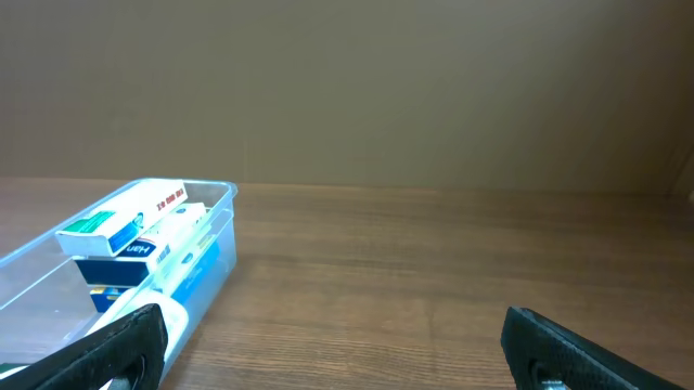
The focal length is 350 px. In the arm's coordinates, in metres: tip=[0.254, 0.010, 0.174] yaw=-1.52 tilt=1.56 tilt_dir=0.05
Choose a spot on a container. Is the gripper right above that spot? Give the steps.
Container: pixel (49, 314)
Spot straight below the gripper: below the picture
Error right in the picture ≈ -0.258 m
Error up in the picture ≈ 0.156 m
Picture right, in the arm's axes = (cos(yaw), sin(yaw)) = (cos(-1.52), sin(-1.52)) = (0.051, -0.999)
Picture up, in the arm's axes = (-sin(yaw), cos(yaw)) = (0.999, 0.051)
Move = error right × picture right + error up × picture up = -0.258 × (0.051, -0.999) + 0.156 × (0.999, 0.051) = (0.143, 0.266) m
New position = tip + move = (0.254, 0.010) + (0.143, 0.266) = (0.397, 0.276) m
Distance to move = √(0.143² + 0.266²) = 0.302 m
Lined up (within 0.02 m)? 0.302 ≥ 0.02, so no
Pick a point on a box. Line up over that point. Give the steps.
Box: pixel (98, 236)
Spot straight below the gripper: below the picture
Error right in the picture ≈ -0.210 m
Error up in the picture ≈ 0.179 m
Picture right, in the arm's axes = (cos(yaw), sin(yaw)) = (cos(-1.52), sin(-1.52)) = (0.051, -0.999)
Picture up, in the arm's axes = (-sin(yaw), cos(yaw)) = (0.999, 0.051)
Move = error right × picture right + error up × picture up = -0.210 × (0.051, -0.999) + 0.179 × (0.999, 0.051) = (0.168, 0.219) m
New position = tip + move = (0.254, 0.010) + (0.168, 0.219) = (0.422, 0.229) m
Distance to move = √(0.168² + 0.219²) = 0.276 m
Lined up to begin with (within 0.02 m)? 0.276 ≥ 0.02, so no
